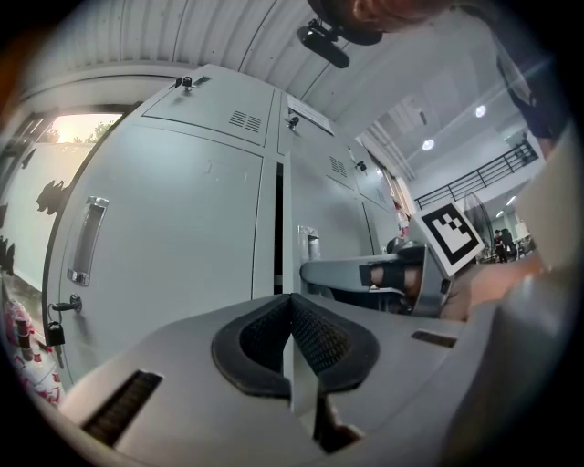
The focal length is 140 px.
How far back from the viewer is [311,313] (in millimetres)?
80

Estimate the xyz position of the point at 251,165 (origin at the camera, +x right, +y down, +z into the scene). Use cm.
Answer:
(-6.8, -11.5, 22.4)

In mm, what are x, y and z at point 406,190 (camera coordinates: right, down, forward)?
(4515, -1578, 4314)

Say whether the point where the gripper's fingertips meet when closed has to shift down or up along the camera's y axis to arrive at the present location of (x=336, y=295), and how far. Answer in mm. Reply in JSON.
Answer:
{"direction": "down", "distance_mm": 27}

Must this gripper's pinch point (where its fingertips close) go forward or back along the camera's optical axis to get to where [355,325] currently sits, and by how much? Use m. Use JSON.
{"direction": "back", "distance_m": 0.049}

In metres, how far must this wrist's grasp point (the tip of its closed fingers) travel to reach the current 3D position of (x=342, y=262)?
0.05

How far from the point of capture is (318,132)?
0.42 meters

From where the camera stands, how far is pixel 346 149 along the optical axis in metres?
0.49

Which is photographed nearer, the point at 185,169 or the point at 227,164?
the point at 185,169

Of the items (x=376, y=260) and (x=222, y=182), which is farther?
(x=222, y=182)

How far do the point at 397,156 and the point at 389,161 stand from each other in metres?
0.37

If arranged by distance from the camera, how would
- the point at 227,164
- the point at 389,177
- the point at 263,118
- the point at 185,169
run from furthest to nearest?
the point at 389,177, the point at 263,118, the point at 227,164, the point at 185,169

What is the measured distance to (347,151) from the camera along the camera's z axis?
491 mm

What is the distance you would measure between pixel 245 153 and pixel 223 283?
0.22 meters

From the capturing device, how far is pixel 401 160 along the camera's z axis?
13.000 feet

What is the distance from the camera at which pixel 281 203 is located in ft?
0.77

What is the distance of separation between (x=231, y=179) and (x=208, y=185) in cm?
3.7

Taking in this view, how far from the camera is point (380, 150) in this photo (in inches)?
147.68

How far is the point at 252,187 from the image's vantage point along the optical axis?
0.21 m

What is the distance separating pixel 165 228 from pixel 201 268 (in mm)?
65

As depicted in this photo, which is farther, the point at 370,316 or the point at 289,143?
the point at 289,143

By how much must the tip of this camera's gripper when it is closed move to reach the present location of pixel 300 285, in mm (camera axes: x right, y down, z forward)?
(4, 12, 45)

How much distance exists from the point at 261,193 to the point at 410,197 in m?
6.20

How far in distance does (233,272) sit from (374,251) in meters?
0.35

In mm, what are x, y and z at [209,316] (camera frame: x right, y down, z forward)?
(-48, 51, 68)

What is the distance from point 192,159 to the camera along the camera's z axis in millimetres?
171

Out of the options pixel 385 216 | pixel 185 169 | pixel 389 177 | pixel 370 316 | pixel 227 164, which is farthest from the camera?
pixel 389 177
